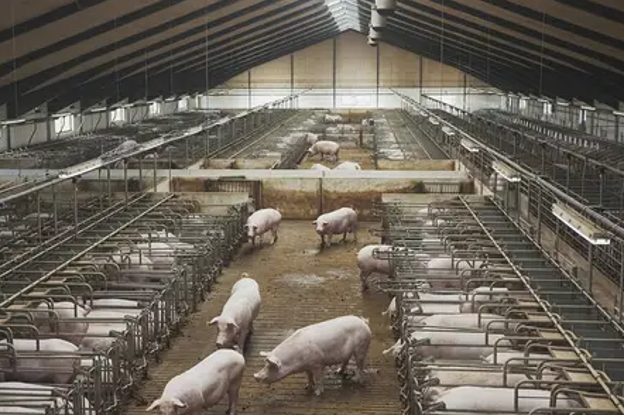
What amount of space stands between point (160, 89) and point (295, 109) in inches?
427

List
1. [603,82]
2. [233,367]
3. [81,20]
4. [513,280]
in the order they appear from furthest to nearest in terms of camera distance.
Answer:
[603,82] → [81,20] → [513,280] → [233,367]

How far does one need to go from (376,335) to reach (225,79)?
4176 cm

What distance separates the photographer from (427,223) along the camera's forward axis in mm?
15118

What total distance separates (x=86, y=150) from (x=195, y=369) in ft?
59.1

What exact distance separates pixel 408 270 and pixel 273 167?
11589 mm

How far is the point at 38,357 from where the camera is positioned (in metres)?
8.20

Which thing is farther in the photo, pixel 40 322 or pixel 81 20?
pixel 81 20

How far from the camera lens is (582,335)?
8858mm

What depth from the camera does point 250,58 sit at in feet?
162

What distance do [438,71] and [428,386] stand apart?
1885 inches

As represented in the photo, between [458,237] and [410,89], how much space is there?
41468mm

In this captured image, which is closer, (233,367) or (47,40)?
(233,367)

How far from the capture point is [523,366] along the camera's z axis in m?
7.71

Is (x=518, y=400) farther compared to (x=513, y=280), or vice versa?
(x=513, y=280)

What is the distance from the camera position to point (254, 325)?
40.3ft

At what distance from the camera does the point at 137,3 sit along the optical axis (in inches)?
837

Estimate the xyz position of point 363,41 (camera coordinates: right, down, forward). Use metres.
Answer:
(3.39, -10.93, 53.22)

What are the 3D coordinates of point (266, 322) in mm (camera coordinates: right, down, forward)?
(-707, 1767, 12440)

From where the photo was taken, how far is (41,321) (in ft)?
31.1

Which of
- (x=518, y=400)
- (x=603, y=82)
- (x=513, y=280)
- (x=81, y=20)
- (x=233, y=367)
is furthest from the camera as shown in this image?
(x=603, y=82)

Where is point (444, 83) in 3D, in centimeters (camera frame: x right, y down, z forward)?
(875, -821, 5392)

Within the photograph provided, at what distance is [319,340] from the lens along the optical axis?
378 inches
